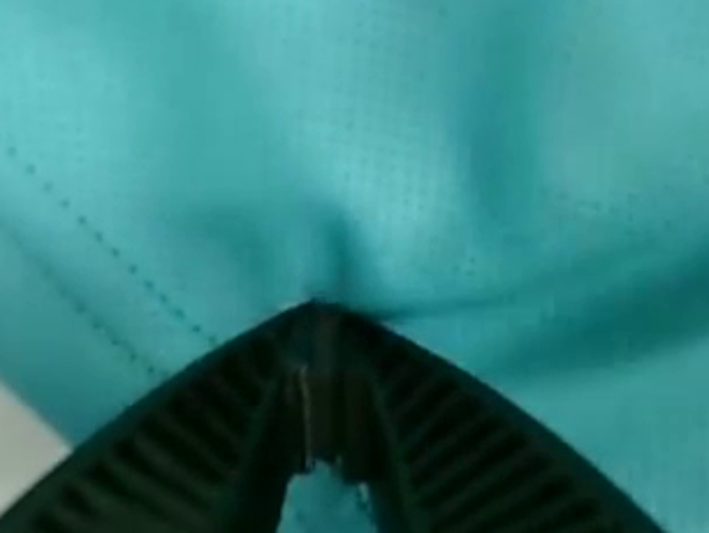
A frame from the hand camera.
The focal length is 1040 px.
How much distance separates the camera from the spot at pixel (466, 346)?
The camera is 12.7 cm from the spot at pixel (466, 346).
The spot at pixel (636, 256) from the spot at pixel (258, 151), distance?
Best guess: 4.6 cm.
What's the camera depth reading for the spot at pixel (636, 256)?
That's 12.2 cm.
